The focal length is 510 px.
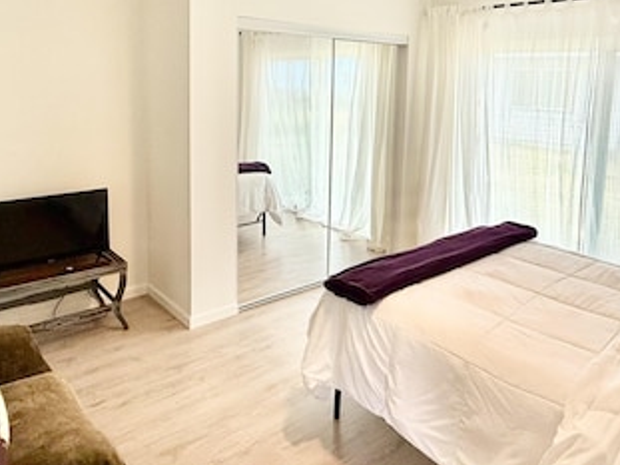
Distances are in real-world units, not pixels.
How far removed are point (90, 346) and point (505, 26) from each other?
347 cm

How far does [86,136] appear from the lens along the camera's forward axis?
322 cm

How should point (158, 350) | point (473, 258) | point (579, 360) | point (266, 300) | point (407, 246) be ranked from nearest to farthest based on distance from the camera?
1. point (579, 360)
2. point (473, 258)
3. point (158, 350)
4. point (266, 300)
5. point (407, 246)

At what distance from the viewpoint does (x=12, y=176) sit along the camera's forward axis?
303 cm

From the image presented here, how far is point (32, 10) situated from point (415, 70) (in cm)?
284

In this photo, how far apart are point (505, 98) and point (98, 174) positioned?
291 cm

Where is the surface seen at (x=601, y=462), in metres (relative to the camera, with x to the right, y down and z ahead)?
(0.79, 0.60, 1.52)

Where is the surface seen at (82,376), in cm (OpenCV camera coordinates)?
(-119, 71, 289)

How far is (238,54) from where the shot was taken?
3.06m

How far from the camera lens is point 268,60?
3307 mm

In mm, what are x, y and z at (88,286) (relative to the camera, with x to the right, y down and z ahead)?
(-1395, 293, 3366)

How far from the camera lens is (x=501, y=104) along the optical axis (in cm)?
369

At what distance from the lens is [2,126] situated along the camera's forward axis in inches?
115

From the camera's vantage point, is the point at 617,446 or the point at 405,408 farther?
the point at 405,408

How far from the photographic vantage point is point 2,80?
2838mm

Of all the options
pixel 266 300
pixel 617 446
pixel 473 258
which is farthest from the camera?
pixel 266 300

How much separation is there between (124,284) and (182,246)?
0.42 m

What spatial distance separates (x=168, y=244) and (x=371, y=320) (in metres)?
1.75

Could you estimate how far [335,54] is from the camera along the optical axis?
3.62 m

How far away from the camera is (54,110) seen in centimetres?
306

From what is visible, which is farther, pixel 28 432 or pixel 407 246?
pixel 407 246

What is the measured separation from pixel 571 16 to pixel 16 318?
4.01 m

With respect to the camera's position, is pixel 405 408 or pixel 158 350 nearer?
pixel 405 408
